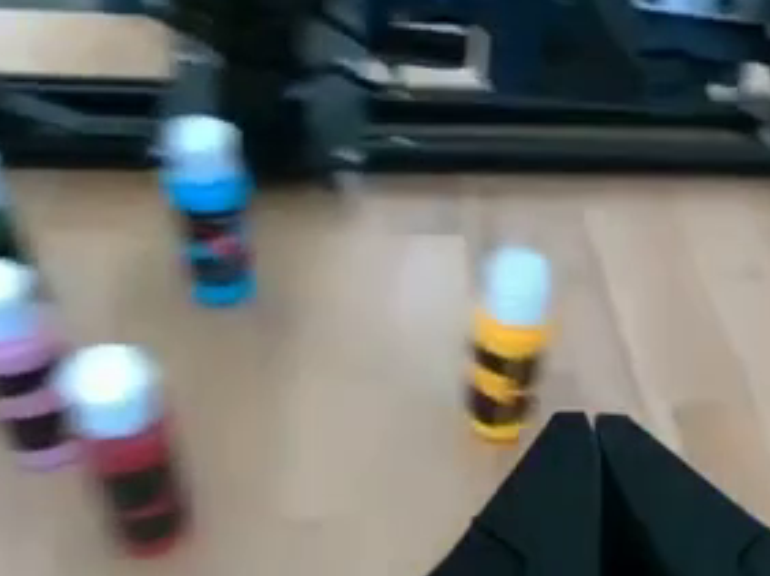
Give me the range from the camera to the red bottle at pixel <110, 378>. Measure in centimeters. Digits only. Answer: 30.6
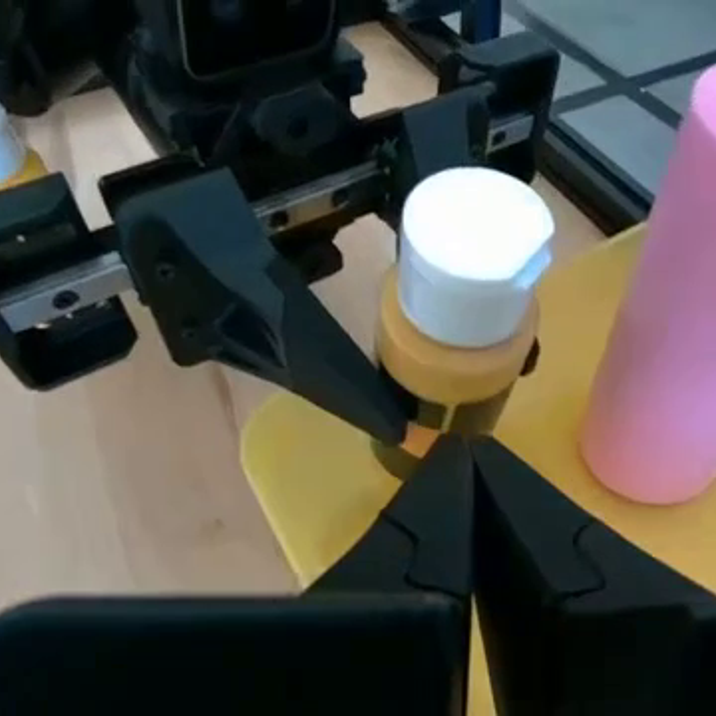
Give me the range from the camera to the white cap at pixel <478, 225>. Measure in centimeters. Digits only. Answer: 11.7
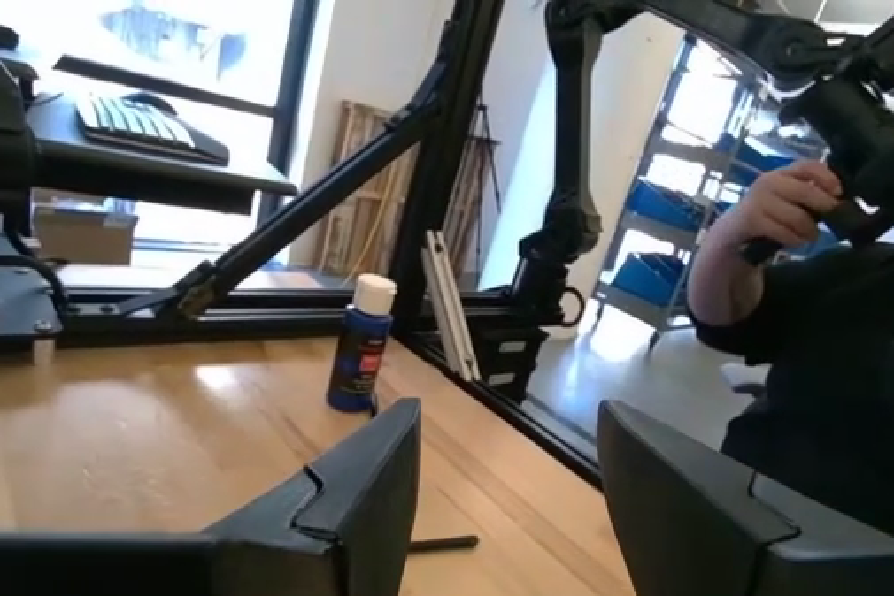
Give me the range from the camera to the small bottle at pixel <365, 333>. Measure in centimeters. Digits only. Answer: 40.0
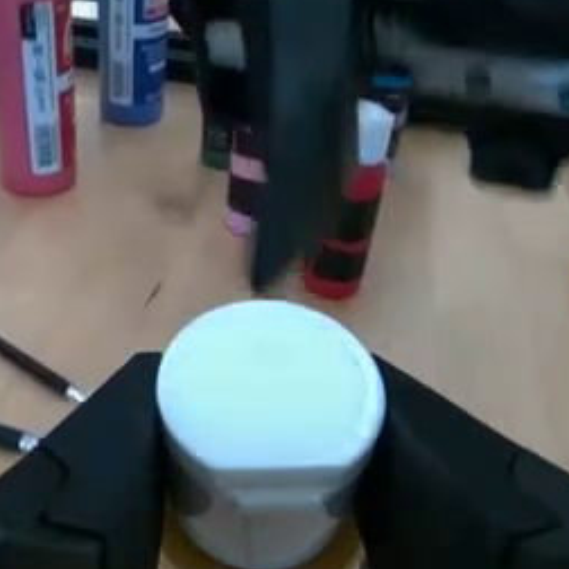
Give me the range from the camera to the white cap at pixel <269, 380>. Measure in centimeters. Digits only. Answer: 8.9
